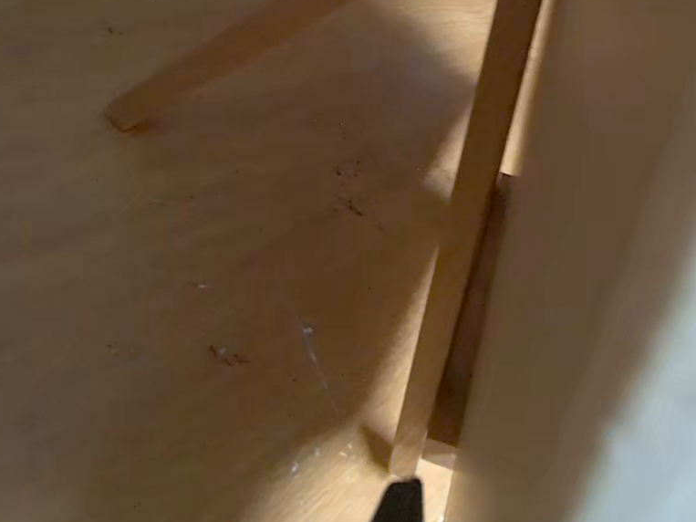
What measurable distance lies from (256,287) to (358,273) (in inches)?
2.44

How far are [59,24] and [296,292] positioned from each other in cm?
18.9

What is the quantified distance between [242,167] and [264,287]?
2.82 inches

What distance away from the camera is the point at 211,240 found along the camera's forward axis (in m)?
0.328

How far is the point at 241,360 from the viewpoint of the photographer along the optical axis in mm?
305

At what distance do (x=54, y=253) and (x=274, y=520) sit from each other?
140mm

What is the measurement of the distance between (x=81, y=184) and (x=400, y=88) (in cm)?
24.5

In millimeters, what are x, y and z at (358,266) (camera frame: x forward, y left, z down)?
(364, -9, 2)

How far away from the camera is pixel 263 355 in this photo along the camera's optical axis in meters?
0.311

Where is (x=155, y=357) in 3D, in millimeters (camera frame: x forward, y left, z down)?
(289, 78, 35)

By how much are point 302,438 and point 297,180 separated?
14.0 cm

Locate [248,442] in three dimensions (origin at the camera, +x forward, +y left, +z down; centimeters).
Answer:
(28.9, 3.9, 7.0)

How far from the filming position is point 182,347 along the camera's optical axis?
29.7 cm

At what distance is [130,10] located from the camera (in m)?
0.381

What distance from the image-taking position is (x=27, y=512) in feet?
0.810

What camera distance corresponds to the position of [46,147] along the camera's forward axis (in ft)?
1.030

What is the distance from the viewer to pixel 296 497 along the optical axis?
0.287 metres

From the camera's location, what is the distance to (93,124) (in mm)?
332
